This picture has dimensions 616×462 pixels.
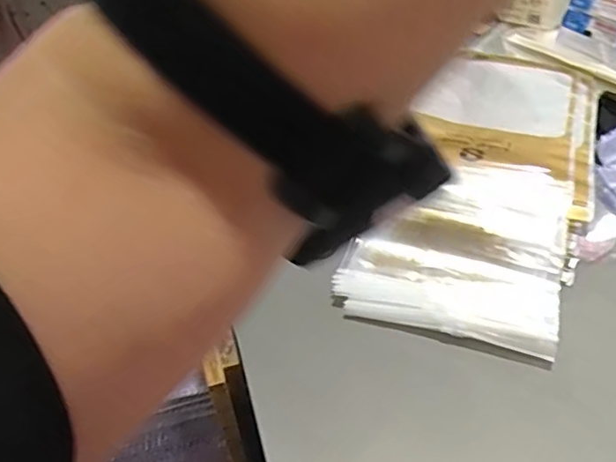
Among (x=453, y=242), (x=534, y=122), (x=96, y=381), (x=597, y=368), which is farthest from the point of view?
(x=534, y=122)

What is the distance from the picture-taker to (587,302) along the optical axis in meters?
0.571

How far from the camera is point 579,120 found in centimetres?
76.7

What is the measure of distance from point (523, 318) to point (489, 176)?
20.3 cm

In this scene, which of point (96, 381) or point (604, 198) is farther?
point (604, 198)

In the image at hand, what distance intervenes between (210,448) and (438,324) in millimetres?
445

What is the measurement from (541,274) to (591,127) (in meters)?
0.289

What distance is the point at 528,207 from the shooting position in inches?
24.71

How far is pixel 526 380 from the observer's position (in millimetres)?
524

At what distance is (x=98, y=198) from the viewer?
0.116 m

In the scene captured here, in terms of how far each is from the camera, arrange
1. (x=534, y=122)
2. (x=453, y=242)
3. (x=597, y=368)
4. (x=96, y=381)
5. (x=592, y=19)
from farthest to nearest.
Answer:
(x=592, y=19) → (x=534, y=122) → (x=453, y=242) → (x=597, y=368) → (x=96, y=381)

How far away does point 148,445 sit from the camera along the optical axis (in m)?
0.759

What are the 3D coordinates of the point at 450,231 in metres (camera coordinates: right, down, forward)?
(0.158, 0.001, 0.621)

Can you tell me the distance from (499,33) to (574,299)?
616 millimetres

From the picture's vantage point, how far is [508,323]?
524mm

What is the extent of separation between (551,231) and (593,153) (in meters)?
0.187

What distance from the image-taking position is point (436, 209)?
62.9cm

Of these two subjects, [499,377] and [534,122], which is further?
[534,122]

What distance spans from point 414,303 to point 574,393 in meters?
0.165

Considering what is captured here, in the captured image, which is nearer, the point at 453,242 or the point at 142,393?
the point at 142,393

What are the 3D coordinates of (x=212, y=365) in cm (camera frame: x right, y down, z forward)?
(-8.9, 12.7, 53.8)

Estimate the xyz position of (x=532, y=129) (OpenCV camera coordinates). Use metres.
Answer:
(0.315, -0.142, 0.784)

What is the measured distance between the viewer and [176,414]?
0.738 metres
